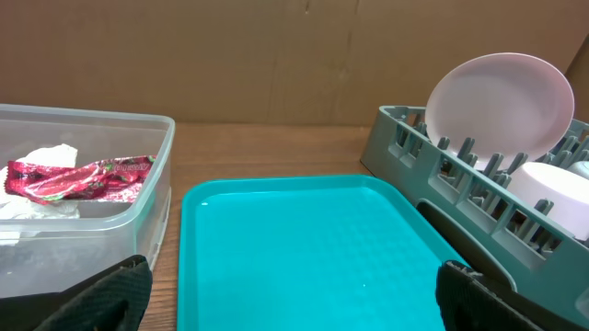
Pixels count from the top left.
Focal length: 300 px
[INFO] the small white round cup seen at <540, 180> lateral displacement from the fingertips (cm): 29.7 right
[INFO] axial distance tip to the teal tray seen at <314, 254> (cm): 18.6
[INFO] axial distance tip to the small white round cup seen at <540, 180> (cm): 24.4
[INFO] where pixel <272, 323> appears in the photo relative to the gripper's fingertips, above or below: below
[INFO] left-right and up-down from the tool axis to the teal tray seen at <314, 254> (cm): 2.2 right, then 16.2 down
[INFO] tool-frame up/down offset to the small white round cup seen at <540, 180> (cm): 10.0 down
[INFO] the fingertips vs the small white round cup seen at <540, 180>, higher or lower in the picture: lower
